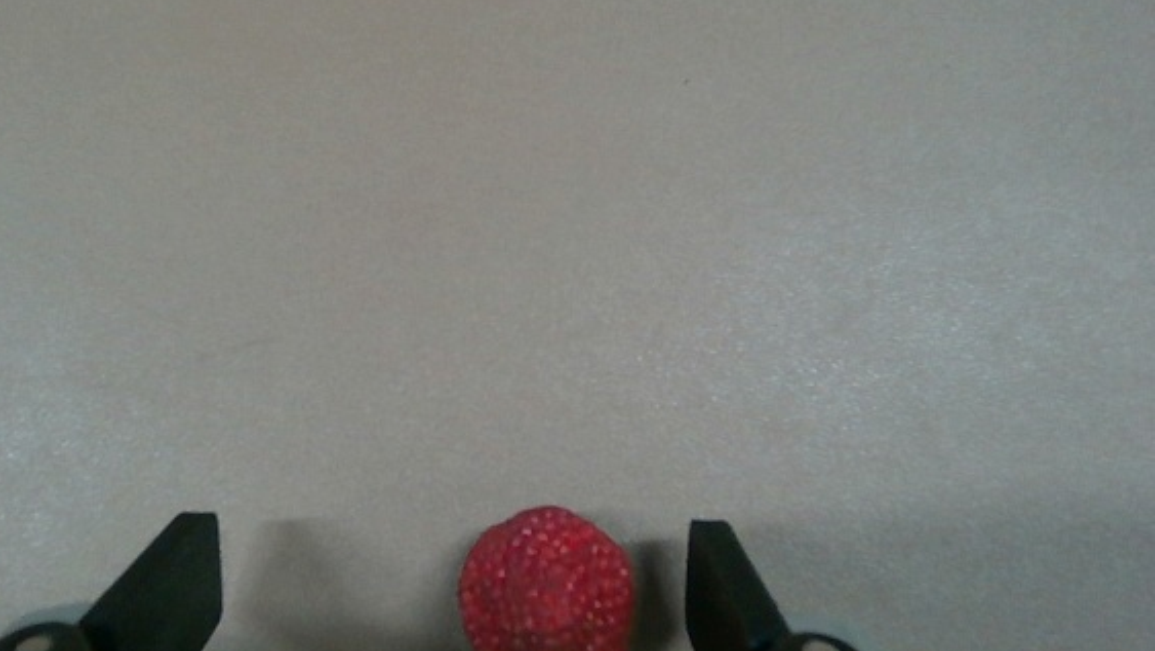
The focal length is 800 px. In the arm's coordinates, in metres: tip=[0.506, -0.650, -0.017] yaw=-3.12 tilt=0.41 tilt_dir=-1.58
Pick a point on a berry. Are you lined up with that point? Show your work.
Berry: at (546, 592)
Spot straight below the gripper: (455, 564)
Offset right in the picture ~ 0.017 m
Offset up in the picture ~ -0.004 m
Picture right, in the arm's axes = (cos(yaw), sin(yaw)) = (cos(-3.12), sin(-3.12)) = (-1.000, -0.022)
Picture up, in the arm's axes = (-sin(yaw), cos(yaw)) = (0.022, -1.000)
Move = offset right * picture right + offset up * picture up = 0.017 * (-1.000, -0.022) + (-0.004) * (0.022, -1.000) = (-0.017, 0.004) m
Target = tip + move = (0.506, -0.650) + (-0.017, 0.004) = (0.489, -0.646) m
Distance to move = sqrt((-0.017)**2 + 0.004**2) = 0.017 m
Lined up (within 0.02 m)? 0.017 < 0.02, so yes
